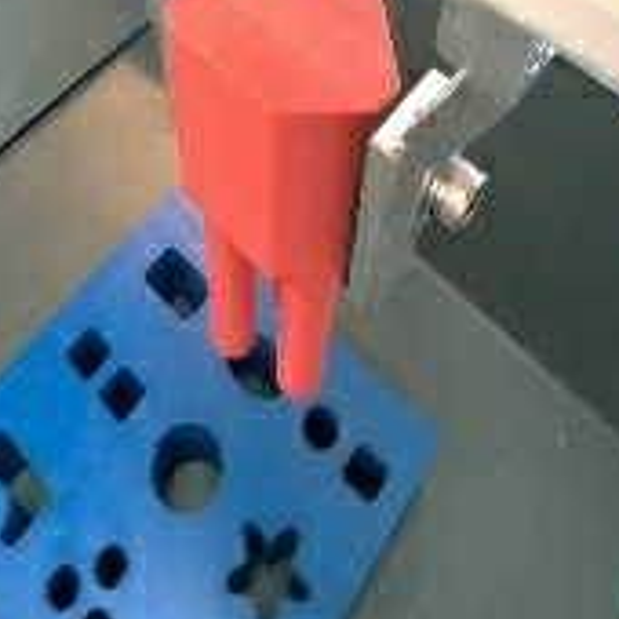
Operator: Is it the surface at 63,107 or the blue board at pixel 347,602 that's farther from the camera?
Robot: The surface at 63,107 sits farther back.
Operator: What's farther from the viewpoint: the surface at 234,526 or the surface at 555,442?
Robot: That would be the surface at 555,442.
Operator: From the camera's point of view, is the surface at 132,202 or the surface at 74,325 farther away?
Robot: The surface at 132,202 is further away.
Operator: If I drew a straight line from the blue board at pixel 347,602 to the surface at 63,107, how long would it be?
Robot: It's about 40.8 centimetres.
